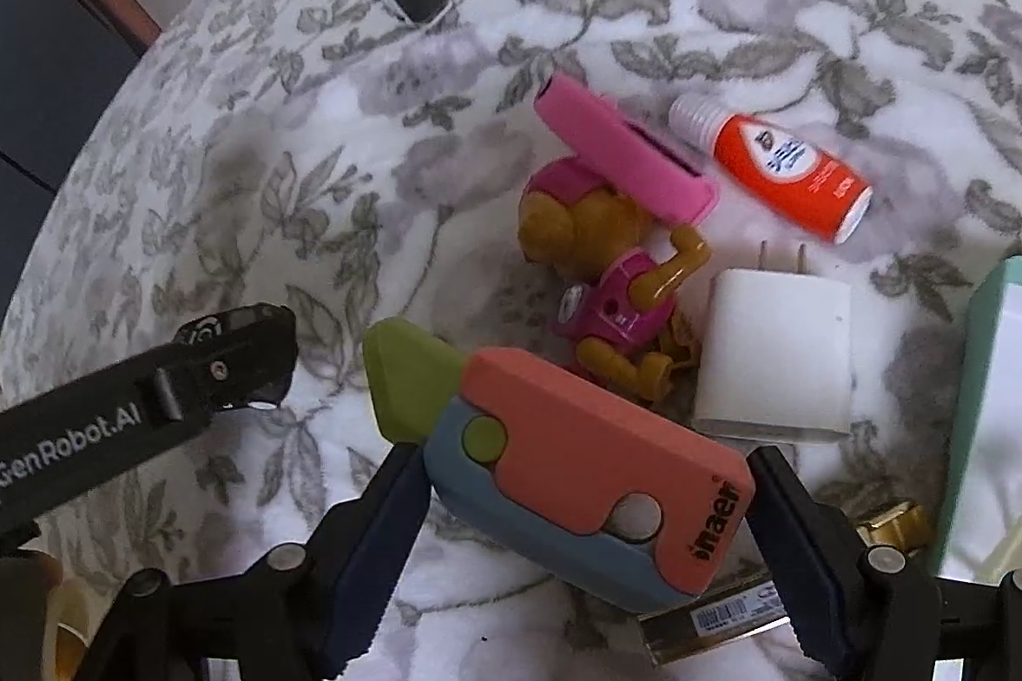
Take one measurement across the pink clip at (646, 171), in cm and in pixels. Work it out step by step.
Actual size: about 6.6 cm
Edge pixels: (542, 89), (704, 217)
Apparent size = sqrt((704 - 542)^2 + (217 - 89)^2) = 206 px
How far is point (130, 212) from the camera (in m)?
0.307
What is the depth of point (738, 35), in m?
0.198
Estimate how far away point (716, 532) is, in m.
0.101
